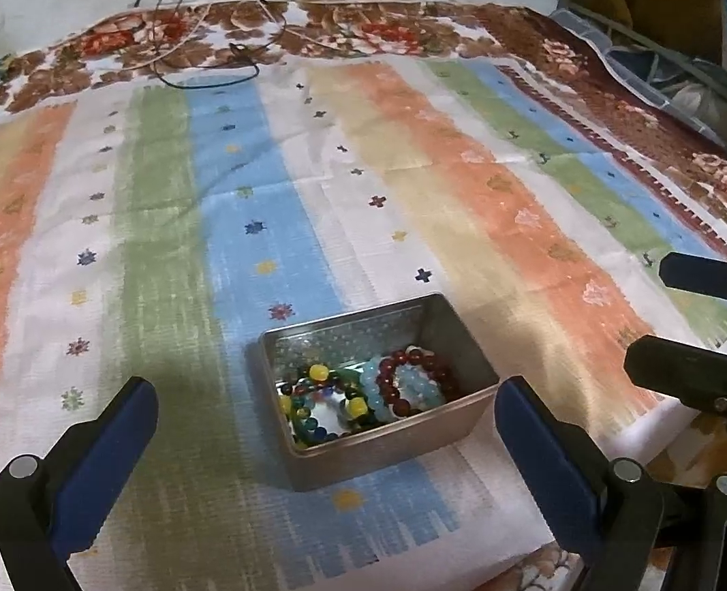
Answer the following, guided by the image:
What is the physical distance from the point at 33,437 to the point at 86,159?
16.27 inches

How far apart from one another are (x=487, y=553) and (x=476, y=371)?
0.13m

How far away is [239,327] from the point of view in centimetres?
34.7

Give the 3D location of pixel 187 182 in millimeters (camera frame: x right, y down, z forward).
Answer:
(-215, -138, 470)

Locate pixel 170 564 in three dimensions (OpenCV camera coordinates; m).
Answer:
(-0.117, 0.176, 0.207)

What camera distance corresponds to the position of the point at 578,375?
34.3 centimetres

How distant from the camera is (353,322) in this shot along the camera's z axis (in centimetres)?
30.2

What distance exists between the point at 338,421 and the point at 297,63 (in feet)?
2.34

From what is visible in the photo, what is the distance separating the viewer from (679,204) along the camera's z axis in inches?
23.67

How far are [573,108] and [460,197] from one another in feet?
1.92

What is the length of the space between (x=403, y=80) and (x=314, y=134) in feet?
0.99

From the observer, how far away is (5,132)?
1.683 ft

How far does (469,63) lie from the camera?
2.836ft

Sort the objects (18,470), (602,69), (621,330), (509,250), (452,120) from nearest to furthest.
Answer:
(18,470) → (621,330) → (509,250) → (452,120) → (602,69)

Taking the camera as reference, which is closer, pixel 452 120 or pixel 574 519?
pixel 574 519

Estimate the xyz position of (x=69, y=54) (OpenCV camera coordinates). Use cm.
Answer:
(-67.4, -55.2, 67.2)

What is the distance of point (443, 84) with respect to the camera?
0.76 metres

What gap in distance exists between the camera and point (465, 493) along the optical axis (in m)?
0.26

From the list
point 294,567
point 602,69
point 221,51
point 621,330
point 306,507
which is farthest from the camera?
point 602,69

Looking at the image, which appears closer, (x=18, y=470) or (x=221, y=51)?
(x=18, y=470)

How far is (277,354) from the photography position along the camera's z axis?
0.29 metres

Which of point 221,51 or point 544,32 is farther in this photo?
point 544,32

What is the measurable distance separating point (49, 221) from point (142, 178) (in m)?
0.14
